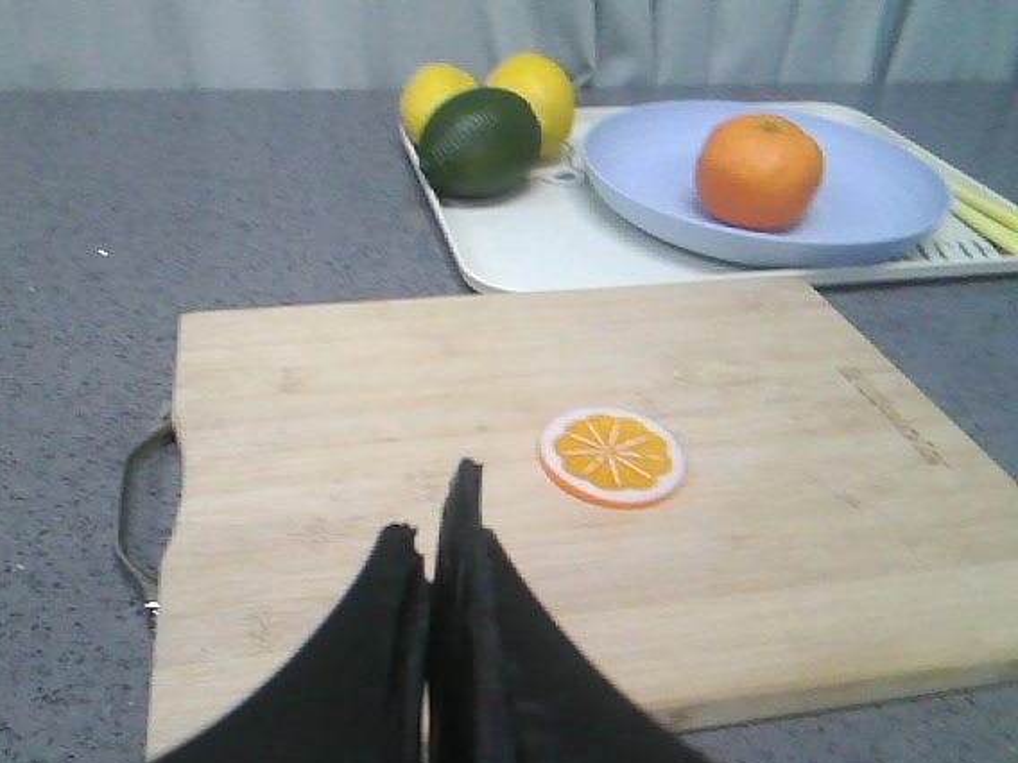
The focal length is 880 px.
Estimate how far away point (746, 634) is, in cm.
28.6
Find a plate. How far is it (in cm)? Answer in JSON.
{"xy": [880, 197], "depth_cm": 59.0}
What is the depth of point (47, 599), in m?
0.297
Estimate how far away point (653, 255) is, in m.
0.527
